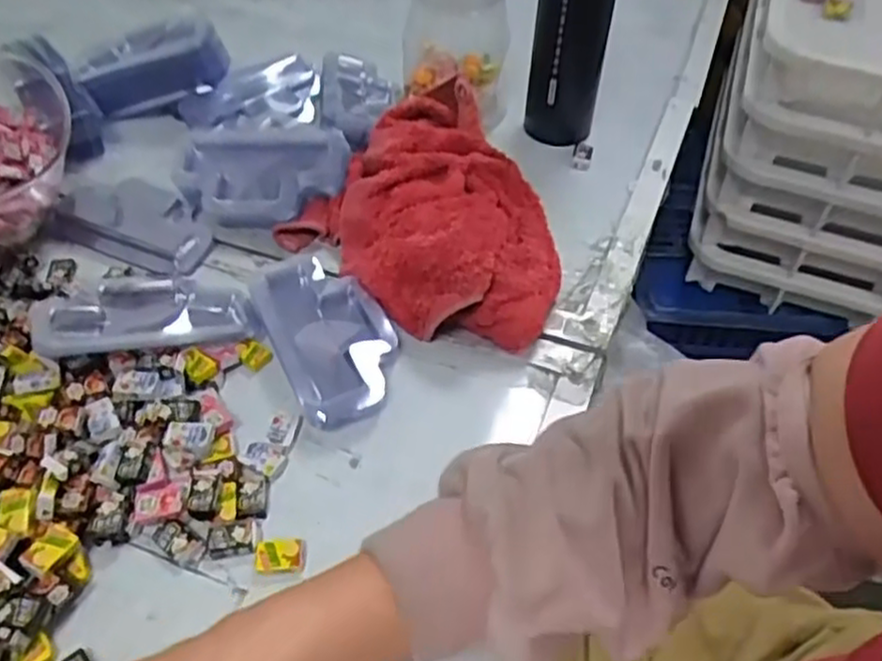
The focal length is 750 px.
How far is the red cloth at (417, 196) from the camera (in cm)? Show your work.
Edge pixels: (354, 154), (542, 332)
Real span ≈ 19.9 cm
Apparent span = √((542 − 354)² + (332 − 154)²) = 259 px
Depth = focal length × real span / apparent span = 750 × 19.9 / 259 = 57.6 cm
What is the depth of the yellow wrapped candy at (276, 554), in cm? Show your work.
Edge pixels: (254, 556), (305, 556)
Real span ≈ 2.8 cm
Apparent span = 305 − 254 = 51 px
Depth = focal length × real span / apparent span = 750 × 2.8 / 51 = 41.2 cm
